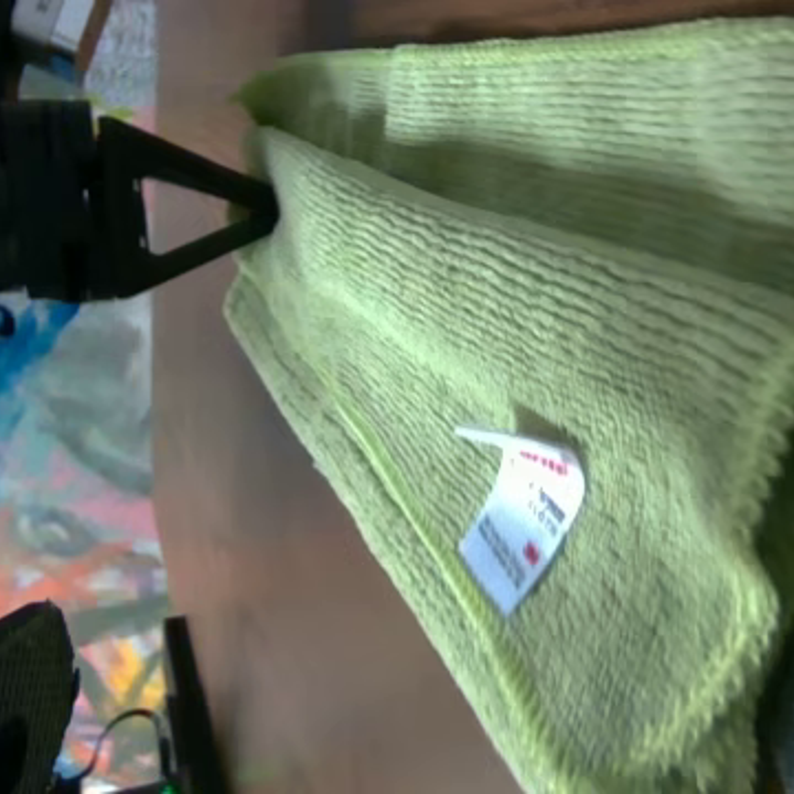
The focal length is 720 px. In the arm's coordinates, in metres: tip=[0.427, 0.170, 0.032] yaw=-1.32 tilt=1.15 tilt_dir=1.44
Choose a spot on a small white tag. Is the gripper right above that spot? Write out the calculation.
Small white tag: at (510, 543)
Spot straight below the gripper: (611, 614)
Offset right in the picture ≈ -0.028 m
Offset up in the picture ≈ 0.004 m
Picture right, in the arm's axes = (cos(yaw), sin(yaw)) = (cos(-1.32), sin(-1.32)) = (0.248, -0.969)
Picture up, in the arm's axes = (-sin(yaw), cos(yaw)) = (0.969, 0.248)
Move = offset right × picture right + offset up × picture up = -0.028 × (0.248, -0.969) + 0.004 × (0.969, 0.248) = (-0.003, 0.028) m
Target = tip + move = (0.427, 0.170) + (-0.003, 0.028) = (0.424, 0.198) m
Distance to move = √((-0.003)² + 0.028²) = 0.028 m
Lined up (within 0.02 m)? 0.028 ≥ 0.02, so no
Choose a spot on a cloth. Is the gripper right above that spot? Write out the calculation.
Cloth: at (587, 261)
Spot straight below the gripper: (611, 614)
Offset right in the picture ≈ -0.005 m
Offset up in the picture ≈ 0.054 m
Picture right, in the arm's axes = (cos(yaw), sin(yaw)) = (cos(-1.32), sin(-1.32)) = (0.248, -0.969)
Picture up, in the arm's axes = (-sin(yaw), cos(yaw)) = (0.969, 0.248)
Move = offset right × picture right + offset up × picture up = -0.005 × (0.248, -0.969) + 0.054 × (0.969, 0.248) = (0.051, 0.018) m
Target = tip + move = (0.427, 0.170) + (0.051, 0.018) = (0.478, 0.188) m
Distance to move = √(0.051² + 0.018²) = 0.054 m
Lined up (within 0.02 m)? 0.054 ≥ 0.02, so no
